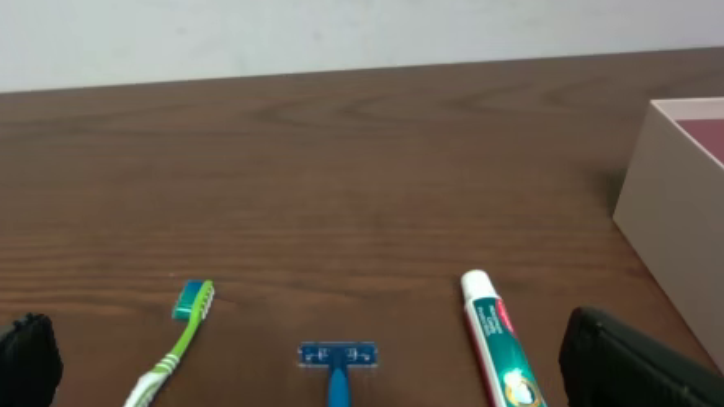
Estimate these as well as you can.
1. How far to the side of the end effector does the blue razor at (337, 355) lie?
Right: 0.9 inches.
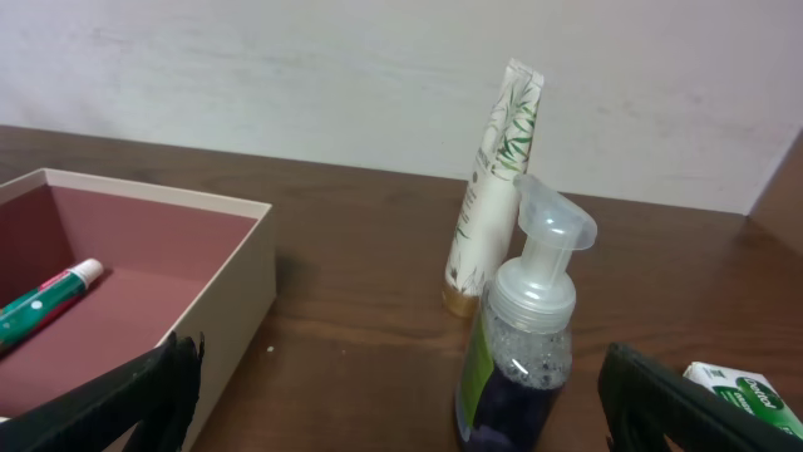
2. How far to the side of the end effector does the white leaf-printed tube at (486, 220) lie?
Right: 2.6 inches.
